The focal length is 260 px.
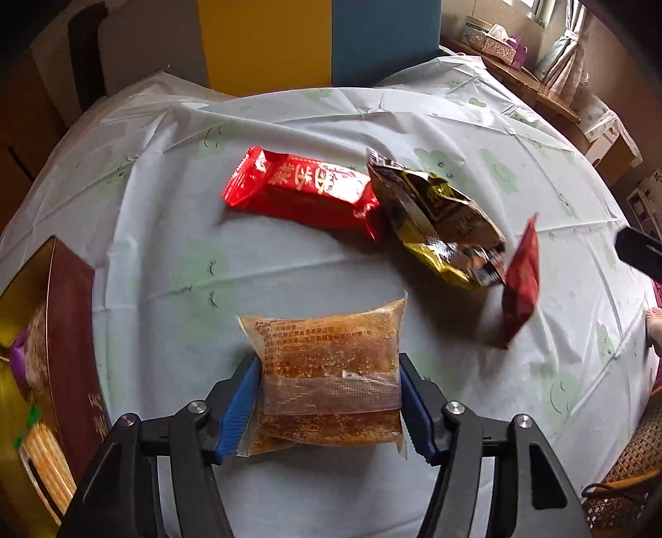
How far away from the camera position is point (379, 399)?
8.5 cm

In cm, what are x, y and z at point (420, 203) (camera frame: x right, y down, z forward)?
(5.6, -5.0, 13.5)

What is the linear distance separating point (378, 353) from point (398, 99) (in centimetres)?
28.6

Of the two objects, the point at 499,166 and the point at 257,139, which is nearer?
the point at 257,139

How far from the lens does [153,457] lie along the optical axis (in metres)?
0.056

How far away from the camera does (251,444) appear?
0.302ft

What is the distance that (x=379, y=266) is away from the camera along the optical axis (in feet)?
0.477

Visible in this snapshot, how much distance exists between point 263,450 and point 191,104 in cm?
32.4

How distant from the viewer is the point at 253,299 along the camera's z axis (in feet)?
0.433

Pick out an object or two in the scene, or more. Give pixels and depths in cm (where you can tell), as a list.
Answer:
- dark red packet [518, 286]
- clear-wrapped brown snack [326, 355]
- bright red packet [303, 191]: 14.6 cm

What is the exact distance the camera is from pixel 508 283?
118 mm

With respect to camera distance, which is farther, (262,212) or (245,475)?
(262,212)

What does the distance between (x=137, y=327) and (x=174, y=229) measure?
0.228 ft

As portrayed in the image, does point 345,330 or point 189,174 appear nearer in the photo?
point 345,330

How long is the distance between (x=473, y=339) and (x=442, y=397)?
7.3 centimetres

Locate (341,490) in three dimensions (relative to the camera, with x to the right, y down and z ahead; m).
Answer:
(0.008, 0.098, 0.096)

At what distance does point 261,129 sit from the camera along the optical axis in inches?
7.24

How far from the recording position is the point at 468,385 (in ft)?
0.395
